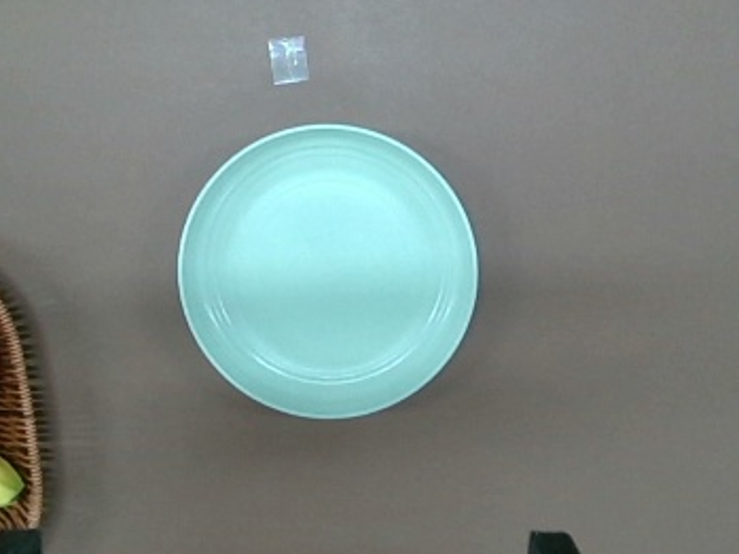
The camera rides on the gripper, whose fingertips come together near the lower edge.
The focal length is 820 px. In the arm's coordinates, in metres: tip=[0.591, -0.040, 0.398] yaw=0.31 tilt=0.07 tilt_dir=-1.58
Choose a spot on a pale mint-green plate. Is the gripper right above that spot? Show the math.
Pale mint-green plate: pixel (329, 271)
Where the gripper would land: (337, 241)
Error right in the image ≈ -0.006 m
Error up in the image ≈ -0.021 m
Image right, in the arm's axes = (cos(yaw), sin(yaw)) = (cos(0.31), sin(0.31)) = (0.952, 0.305)
Image up, in the arm's axes = (-sin(yaw), cos(yaw)) = (-0.305, 0.952)
Move = error right × image right + error up × image up = -0.006 × (0.952, 0.305) + (-0.021) × (-0.305, 0.952) = (0.001, -0.022) m
Goal = tip + move = (0.591, -0.040) + (0.001, -0.022) = (0.592, -0.062) m
Distance to move = √(0.001² + (-0.022)²) = 0.022 m
Lined up (within 0.02 m)? 0.022 ≥ 0.02, so no
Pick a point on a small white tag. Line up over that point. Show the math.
Small white tag: pixel (286, 60)
Where the gripper would land: (337, 241)
Error right in the image ≈ -0.031 m
Error up in the image ≈ 0.121 m
Image right, in the arm's axes = (cos(yaw), sin(yaw)) = (cos(0.31), sin(0.31)) = (0.952, 0.305)
Image up, in the arm's axes = (-sin(yaw), cos(yaw)) = (-0.305, 0.952)
Move = error right × image right + error up × image up = -0.031 × (0.952, 0.305) + 0.121 × (-0.305, 0.952) = (-0.066, 0.106) m
Goal = tip + move = (0.591, -0.040) + (-0.066, 0.106) = (0.525, 0.066) m
Distance to move = √((-0.066)² + 0.106²) = 0.125 m
Lined up already (within 0.02 m)? 0.125 ≥ 0.02, so no
